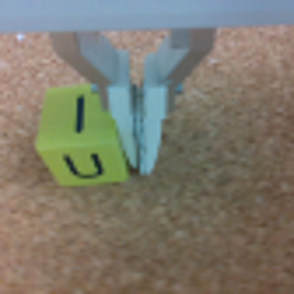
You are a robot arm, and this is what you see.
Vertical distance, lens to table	161 mm
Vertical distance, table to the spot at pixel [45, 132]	21 mm
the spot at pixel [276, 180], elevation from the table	0 mm
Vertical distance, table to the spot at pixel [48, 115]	23 mm
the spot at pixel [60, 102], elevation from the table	24 mm
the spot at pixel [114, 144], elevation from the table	20 mm
